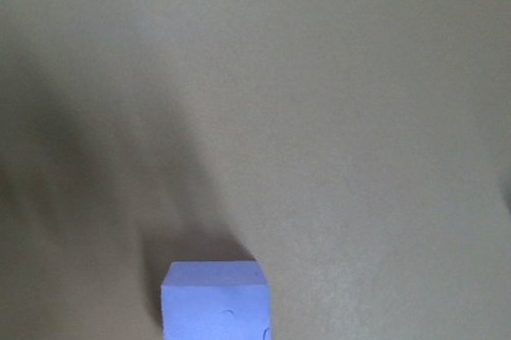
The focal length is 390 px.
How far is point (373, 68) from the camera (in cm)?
25.2
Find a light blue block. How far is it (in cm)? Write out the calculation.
Location: (214, 301)
Edge pixels: (163, 323), (269, 321)
Span in pixels = √((269 - 163)² + (323 - 321)²) = 106 px
Real span ≈ 5.7 cm
Depth = focal length × real span / span in pixels = 390 × 5.7 / 106 = 21.0 cm
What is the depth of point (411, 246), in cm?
26.3
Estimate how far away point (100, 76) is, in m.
0.257
